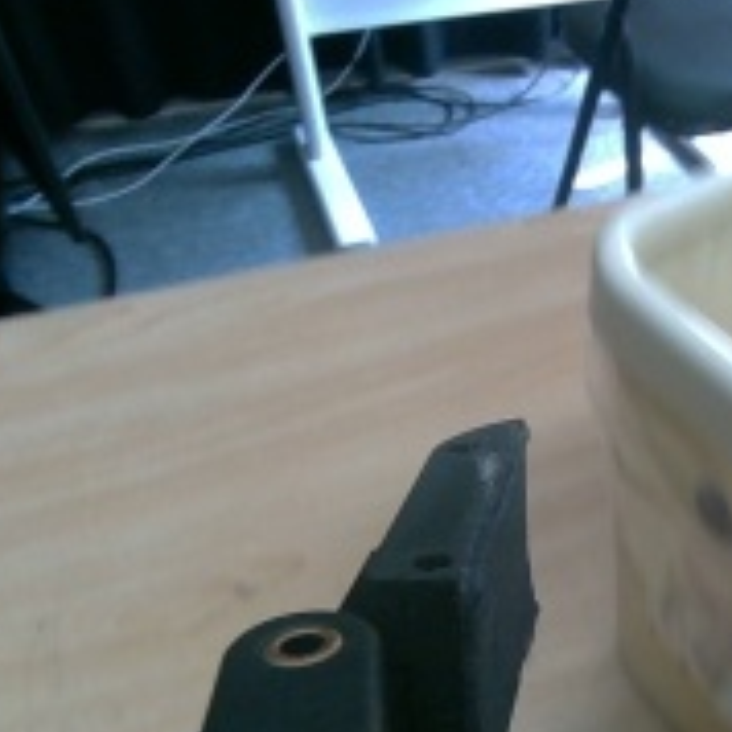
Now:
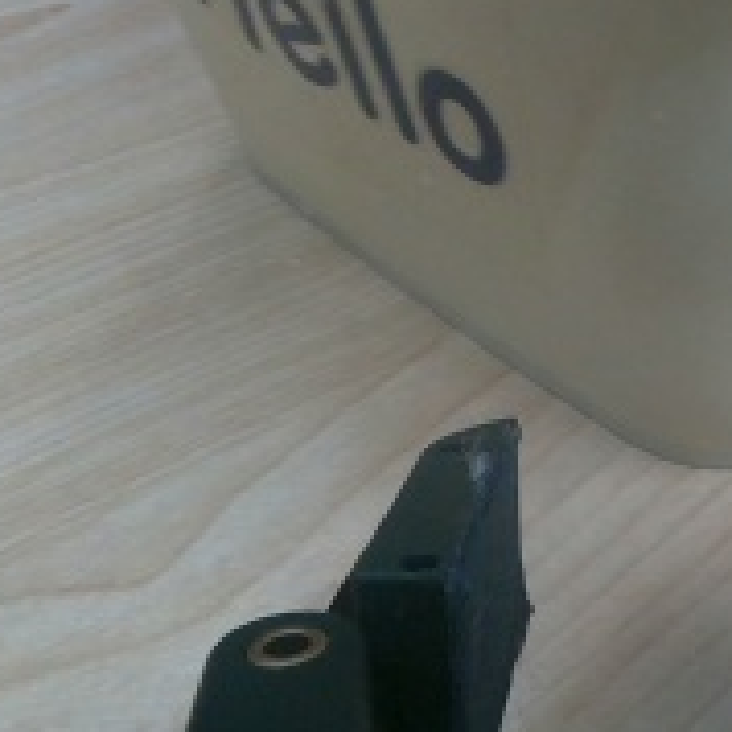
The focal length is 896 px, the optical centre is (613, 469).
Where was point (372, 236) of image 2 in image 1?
out of view
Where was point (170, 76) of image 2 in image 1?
[565, 578]
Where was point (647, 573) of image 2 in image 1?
out of view
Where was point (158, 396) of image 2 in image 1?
out of view
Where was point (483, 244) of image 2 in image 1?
out of view
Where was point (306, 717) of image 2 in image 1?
on the gripper
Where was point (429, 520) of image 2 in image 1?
on the gripper
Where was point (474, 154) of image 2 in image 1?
out of view
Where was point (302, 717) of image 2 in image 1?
on the gripper
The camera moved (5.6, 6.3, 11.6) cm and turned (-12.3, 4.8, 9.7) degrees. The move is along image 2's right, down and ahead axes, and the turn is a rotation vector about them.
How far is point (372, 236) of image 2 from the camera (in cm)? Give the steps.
Match in image 1: out of view, so can't triangulate
Depth by eye ≈ 15.3 cm
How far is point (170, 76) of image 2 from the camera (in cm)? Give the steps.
Match in image 1: (565, 578)
Lens distortion: small
With the camera's turn undone = (565, 578) rotated by (12.3, -4.8, -9.7) degrees = (492, 399)
Shift in y = 399 − 76 = 323 px
Pixels from centre = 399 − 469 = -70 px
Depth = (focal length × move down − pixels from centre × move ahead) / shift = (896 × 6.3 − (-70) × 11.6) / 323 = (5644.8 − (-812)) / 323 = 6456.8 / 323 = 20.0 cm
